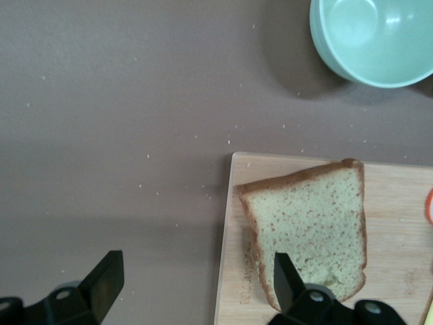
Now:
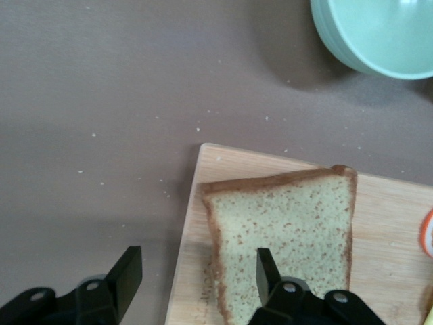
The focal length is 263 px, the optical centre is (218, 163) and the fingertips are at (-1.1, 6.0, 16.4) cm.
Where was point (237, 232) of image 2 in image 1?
[270, 221]
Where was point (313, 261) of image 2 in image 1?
[334, 239]
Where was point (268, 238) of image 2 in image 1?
[295, 224]
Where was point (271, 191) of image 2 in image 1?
[294, 186]
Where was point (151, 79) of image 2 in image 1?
[188, 106]
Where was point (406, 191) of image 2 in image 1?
[409, 174]
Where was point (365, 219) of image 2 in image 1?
[375, 201]
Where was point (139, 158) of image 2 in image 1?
[184, 170]
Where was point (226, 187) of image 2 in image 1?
[258, 187]
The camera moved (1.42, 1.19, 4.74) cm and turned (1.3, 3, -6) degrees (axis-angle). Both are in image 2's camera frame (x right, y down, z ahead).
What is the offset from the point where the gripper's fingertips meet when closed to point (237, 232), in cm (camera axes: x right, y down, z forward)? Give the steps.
In image 1: (270, 221)
Lens distortion: small, but the parallax is too slight for a reliable depth
Estimated depth ≈ 18.8 cm
Right of the camera = (x − centre x) × depth ÷ focal length = (237 − 218) × 18.8 ÷ 263 = 1.4 cm
Down from the camera = (y − centre y) × depth ÷ focal length = (232 − 163) × 18.8 ÷ 263 = 4.9 cm
Offset = (right, down, depth) − fingertips = (1.4, 4.9, 18.8) − (-1.1, 6.0, 16.4) = (2.5, -1.1, 2.4) cm
Between the fingers? no
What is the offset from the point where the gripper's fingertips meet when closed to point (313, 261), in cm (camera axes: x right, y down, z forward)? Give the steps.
In image 1: (334, 239)
Lens distortion: small
Without the rotation = (334, 239) rotated by (-1.3, -3, 6) degrees = (310, 255)
Shift in y = 255 − 261 = -6 px, too small to triangulate
Estimated depth ≈ 20.2 cm
Right of the camera = (x − centre x) × depth ÷ focal length = (313 − 218) × 20.2 ÷ 263 = 7.3 cm
Down from the camera = (y − centre y) × depth ÷ focal length = (261 − 163) × 20.2 ÷ 263 = 7.5 cm
Offset = (right, down, depth) − fingertips = (7.3, 7.5, 20.2) − (-1.1, 6.0, 16.4) = (8.4, 1.5, 3.8) cm
Between the fingers? no
